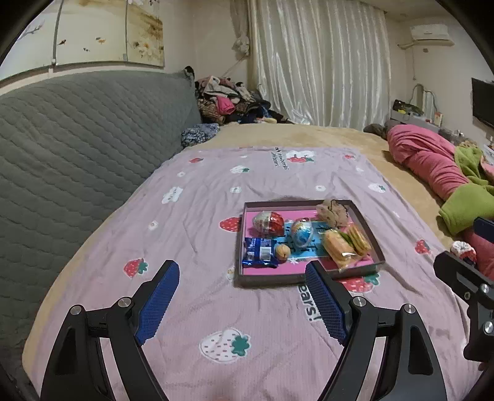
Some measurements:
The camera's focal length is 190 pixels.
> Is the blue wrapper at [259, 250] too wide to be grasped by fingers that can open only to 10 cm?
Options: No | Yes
No
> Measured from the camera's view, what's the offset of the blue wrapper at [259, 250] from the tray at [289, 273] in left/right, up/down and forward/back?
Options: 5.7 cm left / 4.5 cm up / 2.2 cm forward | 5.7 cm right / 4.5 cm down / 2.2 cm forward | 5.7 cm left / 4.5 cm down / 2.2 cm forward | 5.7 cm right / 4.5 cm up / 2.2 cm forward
5.7 cm left / 4.5 cm up / 2.2 cm forward
